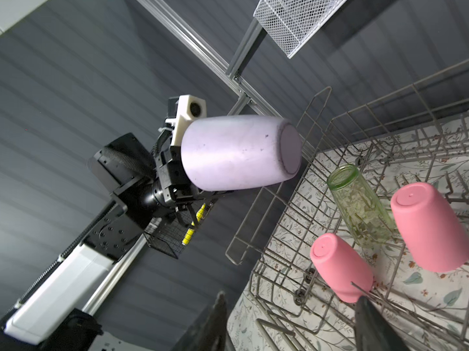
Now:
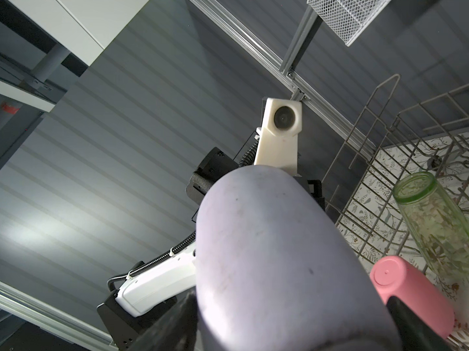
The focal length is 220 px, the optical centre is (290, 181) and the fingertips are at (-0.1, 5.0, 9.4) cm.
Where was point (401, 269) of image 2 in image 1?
[334, 242]
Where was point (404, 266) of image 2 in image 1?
[336, 240]
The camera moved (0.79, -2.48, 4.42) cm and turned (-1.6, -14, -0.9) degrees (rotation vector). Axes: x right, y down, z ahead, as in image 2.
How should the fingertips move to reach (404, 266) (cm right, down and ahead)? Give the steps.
In image 1: (336, 240)
Lens distortion: small
With the camera's turn undone = (336, 240) rotated by (1.6, 14, 0.9) degrees = (395, 239)
Shift in y = 239 − 266 = -27 px
Pixels from centre = 239 − 181 = 58 px
Depth = (focal length × move down − pixels from centre × move ahead) / shift = (220 × (-2.48) − 58 × 4.42) / (-27) = (-545.6 − 256.36) / (-27) = -801.96 / (-27) = 29.7 cm
Right of the camera ≈ 15.5 cm
Down from the camera ≈ 10.8 cm
Offset = (right, down, depth) − fingertips = (15.5, 10.8, 29.7) − (-0.1, 5.0, 9.4) = (15.6, 5.8, 20.3) cm
If I closed now, would that point be between the fingertips? no
